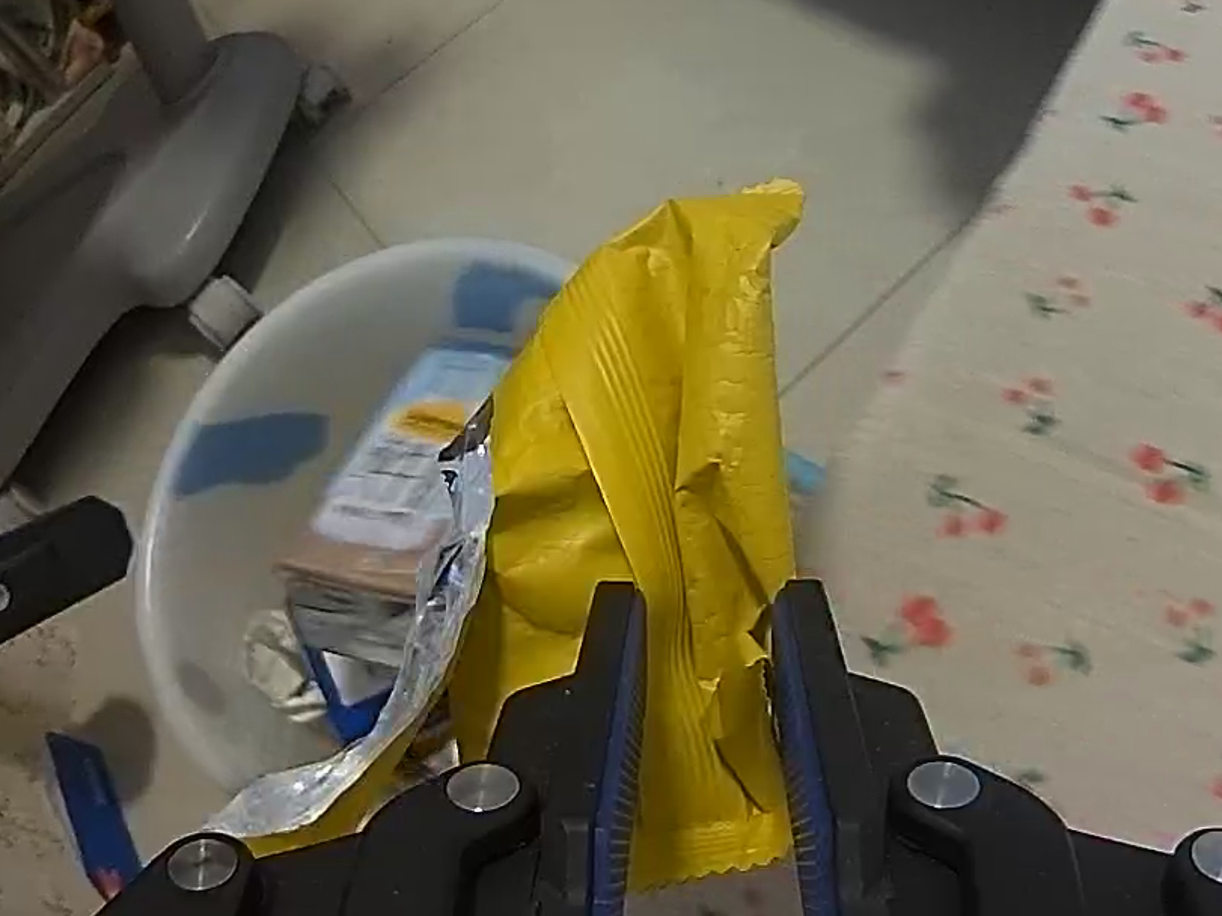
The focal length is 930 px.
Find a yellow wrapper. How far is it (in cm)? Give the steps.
Position in the image: (633, 440)
Endpoints: (490, 529), (792, 536)
Apparent span = √((792 - 490)² + (536 - 529)²) = 302 px
Physical span ≈ 4.5 cm
Distance from the camera = focal length × physical span / apparent span = 930 × 4.5 / 302 = 13.9 cm
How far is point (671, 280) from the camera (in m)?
0.151
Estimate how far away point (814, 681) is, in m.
0.094
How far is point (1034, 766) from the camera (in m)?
0.165
